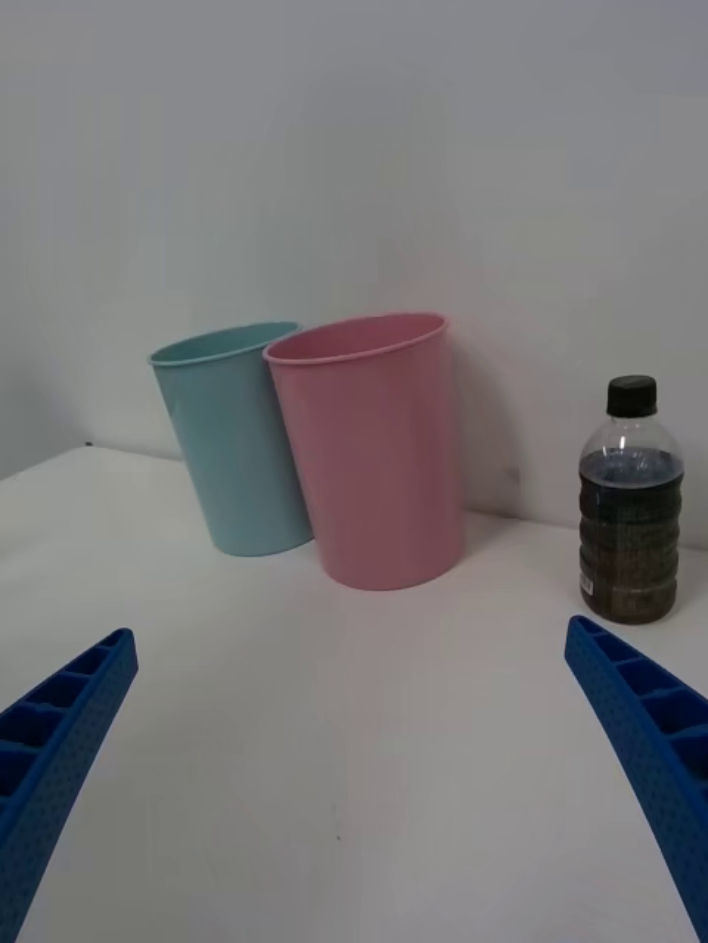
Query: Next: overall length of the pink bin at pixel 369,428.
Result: That's around 26.9 cm.
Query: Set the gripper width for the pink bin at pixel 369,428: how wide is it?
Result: It measures about 14.5 cm.
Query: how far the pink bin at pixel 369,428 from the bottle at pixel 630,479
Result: Roughly 19.8 cm.
